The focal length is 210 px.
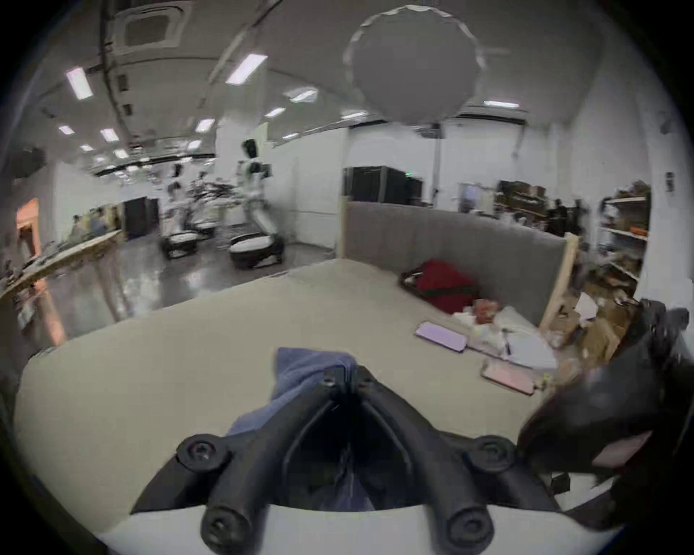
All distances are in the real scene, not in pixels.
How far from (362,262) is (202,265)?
2.433m

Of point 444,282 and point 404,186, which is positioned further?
point 404,186

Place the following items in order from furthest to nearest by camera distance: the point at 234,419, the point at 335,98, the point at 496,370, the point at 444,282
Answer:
1. the point at 335,98
2. the point at 444,282
3. the point at 496,370
4. the point at 234,419

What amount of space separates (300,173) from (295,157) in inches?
12.63

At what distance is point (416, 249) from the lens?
35.14 inches

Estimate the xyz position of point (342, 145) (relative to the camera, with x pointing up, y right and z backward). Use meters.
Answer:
(1.739, -0.069, -2.327)

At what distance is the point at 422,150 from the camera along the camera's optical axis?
5428 mm

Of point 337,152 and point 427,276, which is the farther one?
point 337,152

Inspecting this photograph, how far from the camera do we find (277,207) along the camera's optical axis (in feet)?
11.582

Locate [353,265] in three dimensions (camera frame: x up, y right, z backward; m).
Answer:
(0.068, 0.035, -1.128)

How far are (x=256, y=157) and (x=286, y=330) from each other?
2.250m

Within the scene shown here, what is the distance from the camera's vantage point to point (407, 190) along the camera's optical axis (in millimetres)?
4577

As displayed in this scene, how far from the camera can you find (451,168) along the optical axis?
5225 mm

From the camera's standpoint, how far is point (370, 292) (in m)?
0.835

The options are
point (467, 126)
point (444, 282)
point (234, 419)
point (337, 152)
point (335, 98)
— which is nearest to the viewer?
point (234, 419)

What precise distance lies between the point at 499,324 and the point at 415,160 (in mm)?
6641

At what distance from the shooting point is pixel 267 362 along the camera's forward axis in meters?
0.460

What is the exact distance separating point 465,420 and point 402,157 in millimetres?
7202

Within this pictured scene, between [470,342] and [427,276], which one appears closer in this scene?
[470,342]

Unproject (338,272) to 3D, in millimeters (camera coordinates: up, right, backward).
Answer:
(26, -46, -1030)

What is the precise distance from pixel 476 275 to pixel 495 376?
433mm

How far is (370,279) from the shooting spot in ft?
3.146

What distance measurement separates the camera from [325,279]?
950 mm
